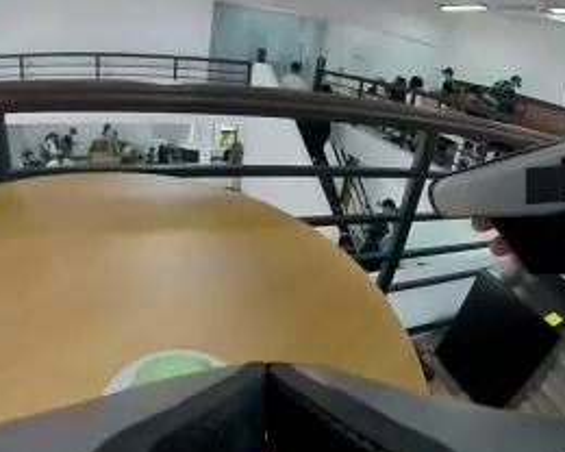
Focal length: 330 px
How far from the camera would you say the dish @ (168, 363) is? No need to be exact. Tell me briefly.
The depth of the dish @ (168, 363) is 35 cm.
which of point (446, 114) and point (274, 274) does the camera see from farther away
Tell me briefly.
Given point (446, 114) and point (274, 274), the farther one from the lens is point (446, 114).
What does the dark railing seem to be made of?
Painted metal
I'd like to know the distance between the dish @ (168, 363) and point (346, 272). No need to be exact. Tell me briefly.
The 3D distance between the dish @ (168, 363) and point (346, 272) comes to 33 cm.
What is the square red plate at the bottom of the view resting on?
The plate is not square and red but rounded, with a green middle and a pale rim, and it is resting on the table.
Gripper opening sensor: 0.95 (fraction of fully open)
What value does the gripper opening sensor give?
The gripper opening sensor gives 0.95 as a fraction of fully open.
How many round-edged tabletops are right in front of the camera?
There is one tabletop right in front of the camera.
